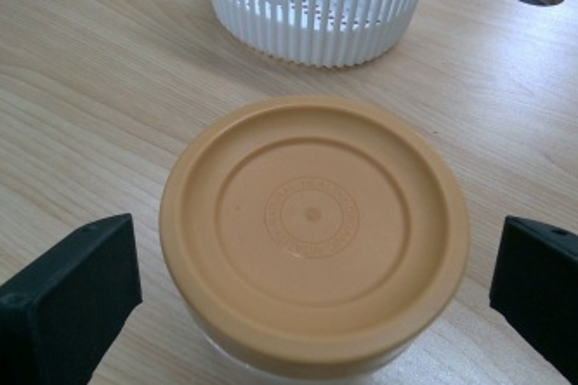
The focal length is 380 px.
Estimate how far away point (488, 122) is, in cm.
23.1
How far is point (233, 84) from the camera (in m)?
0.25
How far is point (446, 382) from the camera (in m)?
0.15
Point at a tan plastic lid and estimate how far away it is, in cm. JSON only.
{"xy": [315, 236], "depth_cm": 9.9}
